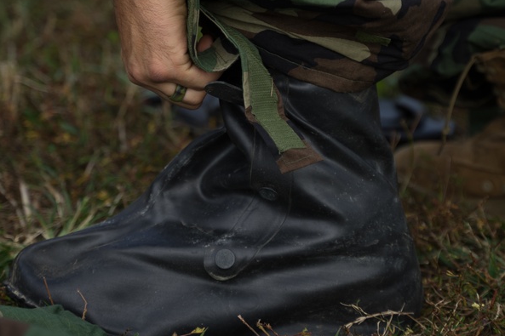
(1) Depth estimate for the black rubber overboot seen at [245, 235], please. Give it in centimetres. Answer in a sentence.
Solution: Measured from the camera, the black rubber overboot seen at [245, 235] is 95.1 cm away.
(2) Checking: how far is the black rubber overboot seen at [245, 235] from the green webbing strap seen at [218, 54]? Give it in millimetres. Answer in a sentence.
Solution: The real-world distance between the black rubber overboot seen at [245, 235] and the green webbing strap seen at [218, 54] is approximately 143 mm.
